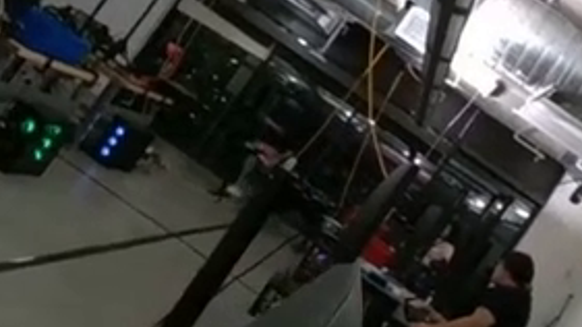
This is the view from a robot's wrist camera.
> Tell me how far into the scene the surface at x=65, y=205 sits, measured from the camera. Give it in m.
Estimated at 4.88 meters.
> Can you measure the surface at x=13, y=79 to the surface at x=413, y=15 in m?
Approximately 2.90 meters.
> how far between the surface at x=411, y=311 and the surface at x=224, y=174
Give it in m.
Best guess: 3.03 meters.
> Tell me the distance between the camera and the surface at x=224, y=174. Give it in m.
I'd estimate 6.33 meters.
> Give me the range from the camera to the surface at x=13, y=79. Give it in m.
The camera is 4.87 meters from the surface at x=13, y=79.
